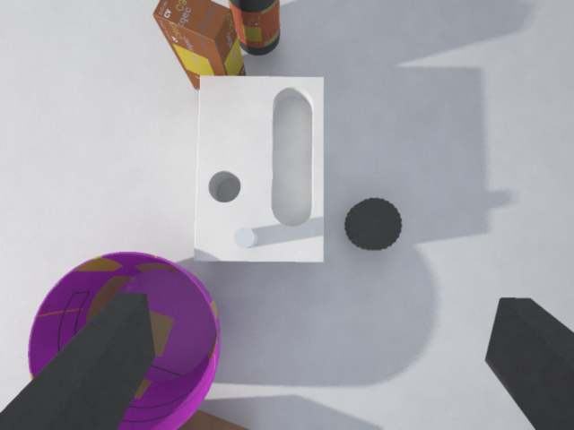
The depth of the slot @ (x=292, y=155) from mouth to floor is 1.9 cm.
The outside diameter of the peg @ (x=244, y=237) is 1.5 cm.
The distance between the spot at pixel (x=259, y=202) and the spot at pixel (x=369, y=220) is 11.2 cm.
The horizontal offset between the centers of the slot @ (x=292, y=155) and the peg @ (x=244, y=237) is 7.9 cm.
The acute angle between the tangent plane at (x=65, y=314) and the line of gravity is 11 degrees.
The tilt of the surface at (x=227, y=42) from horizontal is 90 degrees.
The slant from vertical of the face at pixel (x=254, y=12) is 0 degrees.
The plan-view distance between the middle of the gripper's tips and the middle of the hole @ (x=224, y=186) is 9.7 cm.
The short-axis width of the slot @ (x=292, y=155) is 3.5 cm.
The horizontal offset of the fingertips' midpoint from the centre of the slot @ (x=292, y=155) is 10.2 cm.
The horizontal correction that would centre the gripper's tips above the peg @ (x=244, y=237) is 5.2 cm.
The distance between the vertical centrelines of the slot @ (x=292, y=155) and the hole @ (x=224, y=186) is 6.3 cm.
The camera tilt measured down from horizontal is 85 degrees.
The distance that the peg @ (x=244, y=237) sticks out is 3.0 cm.
